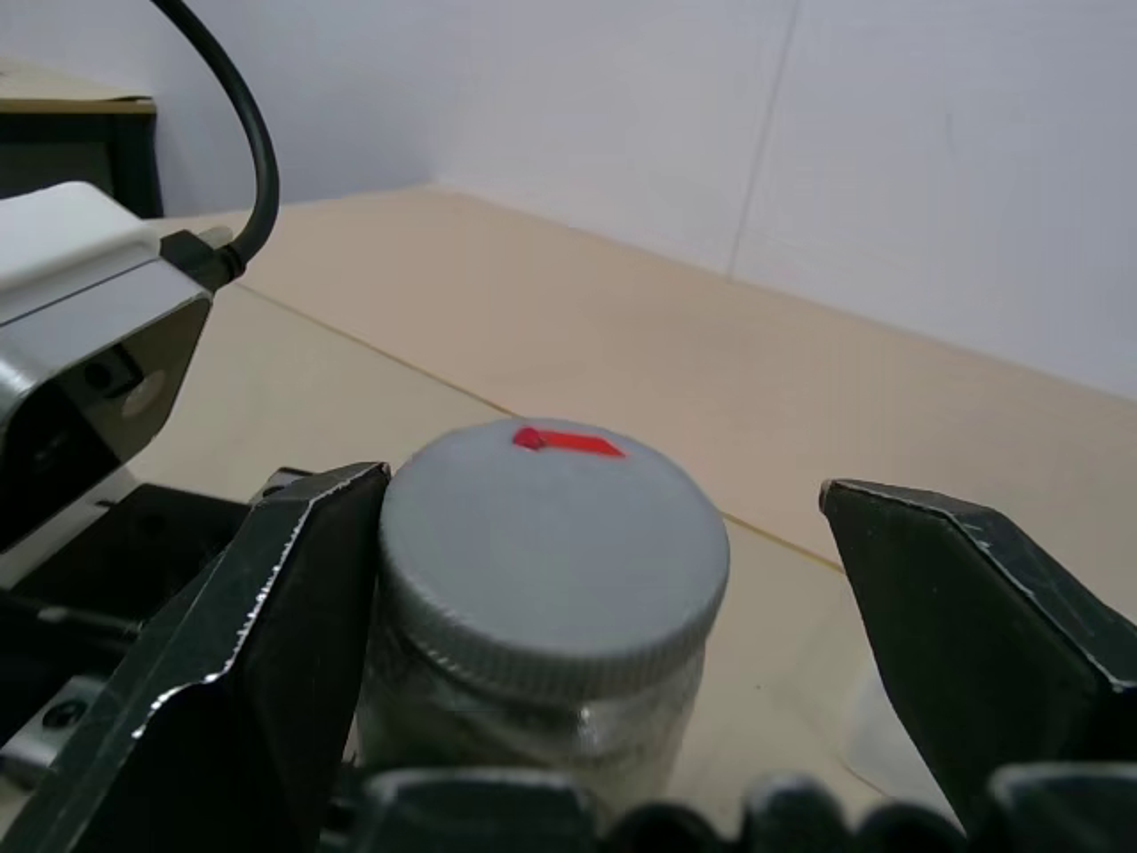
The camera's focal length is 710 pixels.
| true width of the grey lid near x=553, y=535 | 4.2cm |
